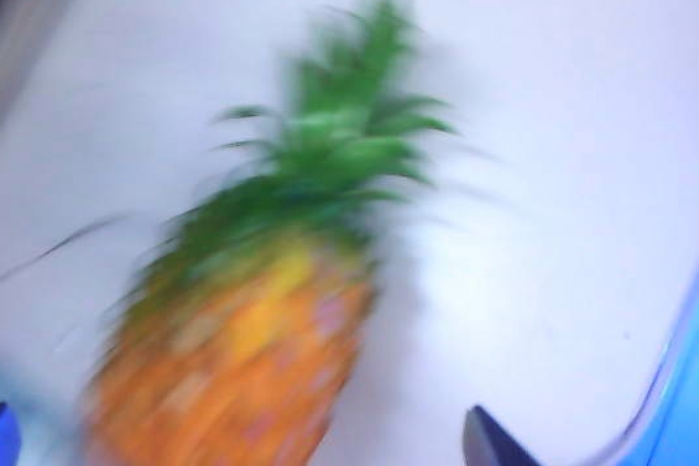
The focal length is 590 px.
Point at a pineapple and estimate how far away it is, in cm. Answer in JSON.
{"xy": [224, 372], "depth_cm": 21.8}
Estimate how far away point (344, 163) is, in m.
0.265
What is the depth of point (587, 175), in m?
0.278
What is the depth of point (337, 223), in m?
0.251
